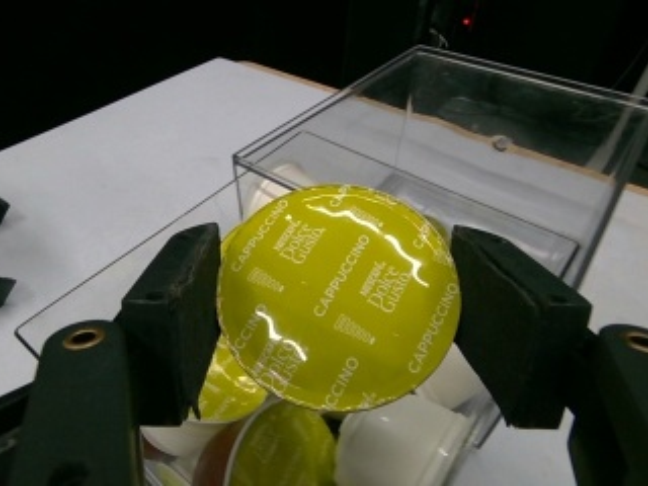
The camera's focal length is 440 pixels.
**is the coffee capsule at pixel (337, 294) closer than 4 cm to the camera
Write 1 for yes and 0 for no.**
0

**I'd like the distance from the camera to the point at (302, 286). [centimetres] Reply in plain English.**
The depth of the point at (302, 286) is 8.4 cm.

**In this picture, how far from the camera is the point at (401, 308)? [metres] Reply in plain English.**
The point at (401, 308) sits 0.083 m from the camera.

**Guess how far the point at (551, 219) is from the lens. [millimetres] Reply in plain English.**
The point at (551, 219) appears at a camera distance of 346 mm.

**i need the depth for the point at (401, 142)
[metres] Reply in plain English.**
The camera sees the point at (401, 142) at a depth of 0.374 m.

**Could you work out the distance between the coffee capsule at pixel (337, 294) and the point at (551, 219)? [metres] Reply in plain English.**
The distance separating the coffee capsule at pixel (337, 294) and the point at (551, 219) is roughly 0.315 m.

